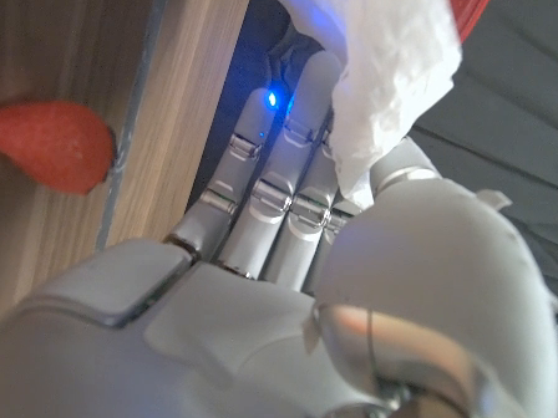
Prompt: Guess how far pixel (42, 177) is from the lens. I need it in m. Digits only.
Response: 0.141

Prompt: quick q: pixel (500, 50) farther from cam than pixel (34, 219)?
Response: Yes.

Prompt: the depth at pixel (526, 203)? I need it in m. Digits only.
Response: 0.515

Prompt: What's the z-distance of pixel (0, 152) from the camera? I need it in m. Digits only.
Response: 0.140

